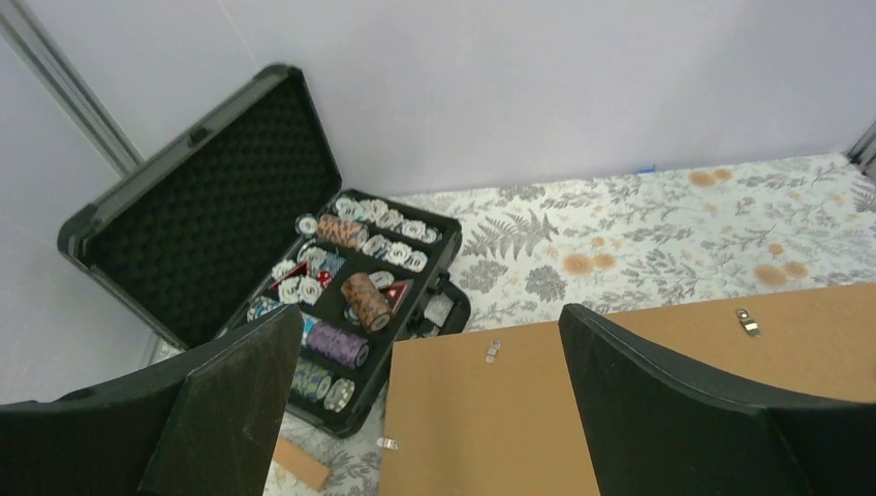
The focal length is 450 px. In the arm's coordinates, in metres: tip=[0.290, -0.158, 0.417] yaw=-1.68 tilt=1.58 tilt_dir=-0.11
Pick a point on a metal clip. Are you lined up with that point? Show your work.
Metal clip: pixel (752, 330)
Where the gripper would land if it went straight down: (456, 482)
Gap right in the picture ≈ 0.222 m
Gap up in the picture ≈ 0.084 m
Picture right, in the arm's axes = (cos(yaw), sin(yaw)) = (cos(-1.68), sin(-1.68)) = (-0.109, -0.994)
Picture up, in the arm's axes = (-sin(yaw), cos(yaw)) = (0.994, -0.109)
Move = gap right * picture right + gap up * picture up = 0.222 * (-0.109, -0.994) + 0.084 * (0.994, -0.109) = (0.059, -0.230) m
Goal = tip + move = (0.290, -0.158) + (0.059, -0.230) = (0.349, -0.388) m
Length of the move = sqrt(0.059^2 + (-0.230)^2) = 0.237 m
Lined up (within 0.02 m)? 0.237 >= 0.02, so no
